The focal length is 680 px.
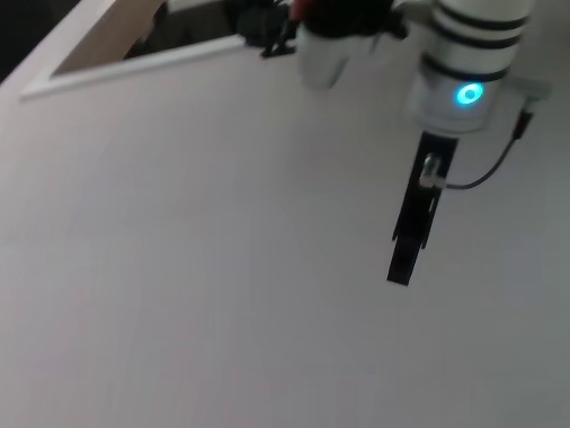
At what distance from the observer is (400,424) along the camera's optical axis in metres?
0.585

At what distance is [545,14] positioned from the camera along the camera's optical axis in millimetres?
1010

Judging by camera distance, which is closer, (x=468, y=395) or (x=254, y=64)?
(x=468, y=395)

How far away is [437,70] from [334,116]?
1.537 ft

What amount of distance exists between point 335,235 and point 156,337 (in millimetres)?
229

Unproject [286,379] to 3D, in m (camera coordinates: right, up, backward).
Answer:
(0.002, -0.158, -0.657)

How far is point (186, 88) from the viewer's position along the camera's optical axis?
1.167 meters

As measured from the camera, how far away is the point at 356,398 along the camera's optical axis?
61.9 cm

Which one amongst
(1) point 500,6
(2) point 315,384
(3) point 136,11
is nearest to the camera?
(1) point 500,6

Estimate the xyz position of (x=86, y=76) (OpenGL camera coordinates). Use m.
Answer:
(-0.380, 0.264, -1.330)

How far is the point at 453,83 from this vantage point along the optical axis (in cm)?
49.6

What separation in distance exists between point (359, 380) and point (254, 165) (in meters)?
0.394

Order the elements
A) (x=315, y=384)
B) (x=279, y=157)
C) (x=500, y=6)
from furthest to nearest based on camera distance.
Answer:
(x=279, y=157)
(x=315, y=384)
(x=500, y=6)

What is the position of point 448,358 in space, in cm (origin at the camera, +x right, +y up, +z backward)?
(14.8, -13.1, -62.0)

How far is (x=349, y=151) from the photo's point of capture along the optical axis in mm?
895

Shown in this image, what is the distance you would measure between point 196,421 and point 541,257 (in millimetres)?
368

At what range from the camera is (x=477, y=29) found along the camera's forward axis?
47.1 cm

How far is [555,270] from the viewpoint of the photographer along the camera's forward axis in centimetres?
65.5

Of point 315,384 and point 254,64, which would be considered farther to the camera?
point 254,64

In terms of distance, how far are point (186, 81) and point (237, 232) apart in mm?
438

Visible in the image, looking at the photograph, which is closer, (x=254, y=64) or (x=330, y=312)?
(x=330, y=312)

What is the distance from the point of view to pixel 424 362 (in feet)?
2.051

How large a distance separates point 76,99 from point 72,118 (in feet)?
0.230
